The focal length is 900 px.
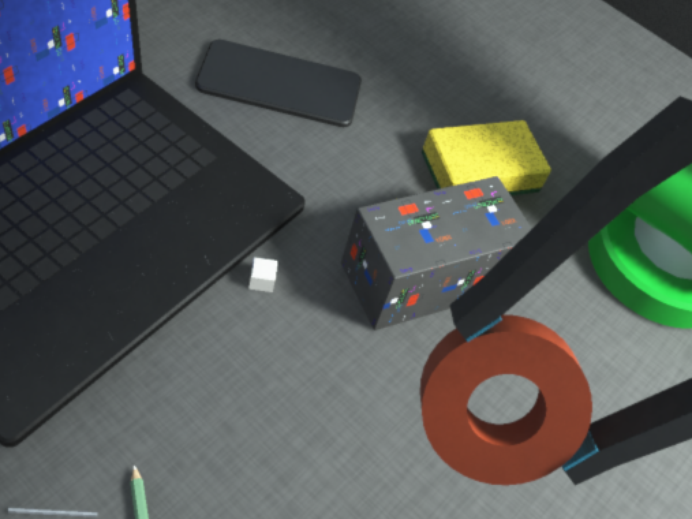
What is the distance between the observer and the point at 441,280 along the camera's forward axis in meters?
0.693

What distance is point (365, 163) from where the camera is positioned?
2.697 feet

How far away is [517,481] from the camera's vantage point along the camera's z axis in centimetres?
37.6

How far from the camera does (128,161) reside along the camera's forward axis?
0.757 m

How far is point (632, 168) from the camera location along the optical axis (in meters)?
0.332

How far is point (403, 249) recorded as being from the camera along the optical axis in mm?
675

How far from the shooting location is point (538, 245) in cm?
34.6

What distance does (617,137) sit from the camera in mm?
904

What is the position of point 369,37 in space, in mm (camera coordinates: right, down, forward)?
(24, -230, 926)

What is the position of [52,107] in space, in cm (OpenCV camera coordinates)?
(-24.9, -12.9, 75.4)

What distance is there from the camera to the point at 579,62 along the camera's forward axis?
963mm

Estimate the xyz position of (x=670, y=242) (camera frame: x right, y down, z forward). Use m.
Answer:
(0.267, -0.014, 0.742)
